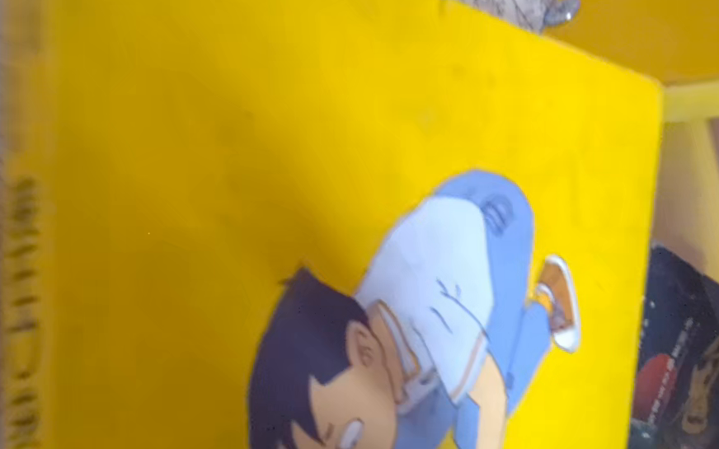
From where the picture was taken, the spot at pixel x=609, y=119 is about 14 cm away.
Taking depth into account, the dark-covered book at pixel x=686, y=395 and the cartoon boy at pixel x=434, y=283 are 21 cm apart.
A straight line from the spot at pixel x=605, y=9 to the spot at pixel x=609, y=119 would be 6 cm long.
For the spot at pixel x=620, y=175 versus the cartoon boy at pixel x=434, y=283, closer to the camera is the cartoon boy at pixel x=434, y=283.
